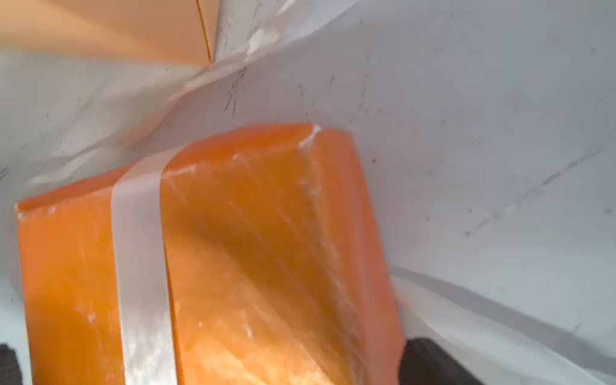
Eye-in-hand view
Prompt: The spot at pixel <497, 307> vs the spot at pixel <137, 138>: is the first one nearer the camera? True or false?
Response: true

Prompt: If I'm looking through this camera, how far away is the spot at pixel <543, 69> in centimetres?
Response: 18.3

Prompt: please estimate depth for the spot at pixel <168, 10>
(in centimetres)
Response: 15.0

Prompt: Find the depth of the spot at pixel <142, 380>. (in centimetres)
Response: 13.4

